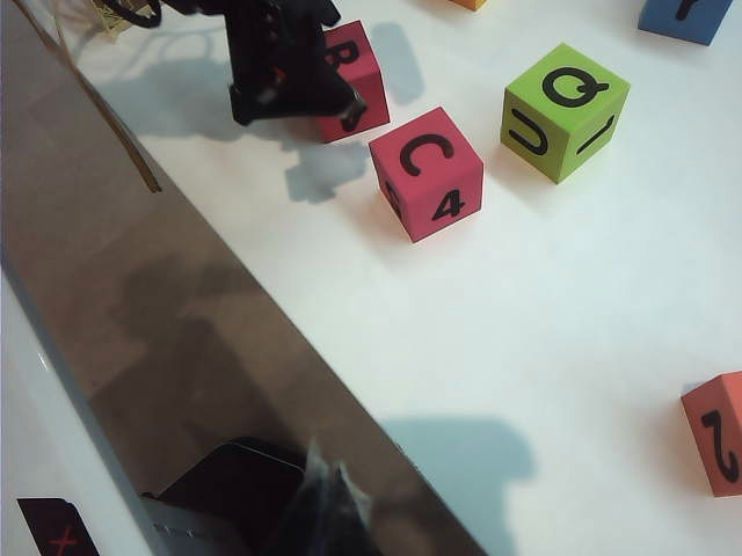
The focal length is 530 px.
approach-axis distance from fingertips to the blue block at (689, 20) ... 0.34 metres
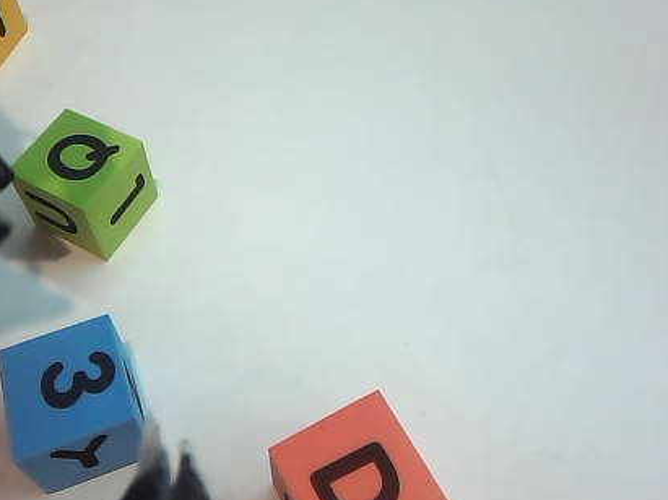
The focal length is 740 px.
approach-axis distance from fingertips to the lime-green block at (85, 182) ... 0.25 metres
